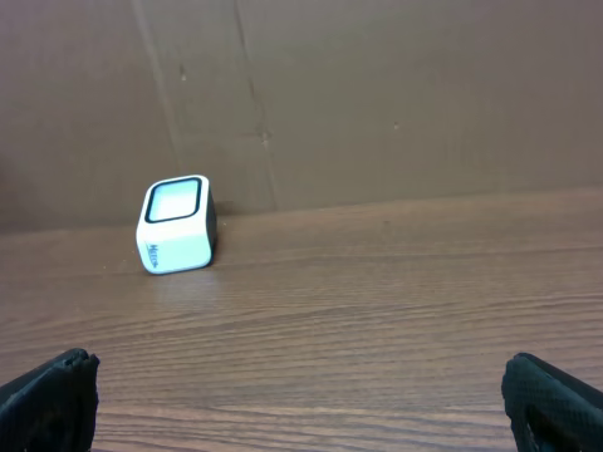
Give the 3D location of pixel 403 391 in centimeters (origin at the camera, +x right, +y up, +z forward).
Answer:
(7.8, -12.5, 30.7)

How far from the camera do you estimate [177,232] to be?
50.5 centimetres

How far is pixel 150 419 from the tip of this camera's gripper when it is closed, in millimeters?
282

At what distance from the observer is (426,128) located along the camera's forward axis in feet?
1.855

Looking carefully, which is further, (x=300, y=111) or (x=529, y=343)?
(x=300, y=111)

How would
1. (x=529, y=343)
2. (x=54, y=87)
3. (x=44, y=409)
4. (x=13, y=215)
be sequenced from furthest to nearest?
1. (x=13, y=215)
2. (x=54, y=87)
3. (x=529, y=343)
4. (x=44, y=409)

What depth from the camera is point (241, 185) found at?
2.134 ft

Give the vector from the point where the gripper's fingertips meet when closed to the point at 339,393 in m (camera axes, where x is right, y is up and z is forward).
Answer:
(0.028, -0.095, 0.220)

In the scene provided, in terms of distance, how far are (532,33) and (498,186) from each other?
203 mm

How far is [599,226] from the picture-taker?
1.527 feet

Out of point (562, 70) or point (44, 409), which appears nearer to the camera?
point (44, 409)

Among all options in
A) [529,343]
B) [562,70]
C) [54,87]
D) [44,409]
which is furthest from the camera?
[54,87]

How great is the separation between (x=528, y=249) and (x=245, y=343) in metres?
0.323

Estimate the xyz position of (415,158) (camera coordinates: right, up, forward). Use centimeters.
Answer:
(16.5, 9.8, 58.7)

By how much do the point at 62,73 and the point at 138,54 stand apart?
0.437 ft

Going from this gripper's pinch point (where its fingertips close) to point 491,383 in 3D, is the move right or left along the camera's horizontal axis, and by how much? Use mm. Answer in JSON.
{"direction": "right", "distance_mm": 140}

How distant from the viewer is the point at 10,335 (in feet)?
1.499

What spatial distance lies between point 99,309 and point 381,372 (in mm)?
336

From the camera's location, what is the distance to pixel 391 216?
1.888 ft

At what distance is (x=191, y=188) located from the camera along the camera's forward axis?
0.560 m

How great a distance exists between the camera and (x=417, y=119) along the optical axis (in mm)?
562

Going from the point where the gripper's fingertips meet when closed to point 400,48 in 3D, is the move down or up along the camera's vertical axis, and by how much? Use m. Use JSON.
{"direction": "up", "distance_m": 0.267}

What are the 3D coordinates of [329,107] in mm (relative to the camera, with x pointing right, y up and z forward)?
(40, 168, 574)

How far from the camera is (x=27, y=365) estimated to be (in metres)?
0.405

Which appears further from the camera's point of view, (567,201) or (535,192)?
(535,192)

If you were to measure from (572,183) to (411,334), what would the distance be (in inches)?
15.18

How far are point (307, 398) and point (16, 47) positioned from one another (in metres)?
0.659
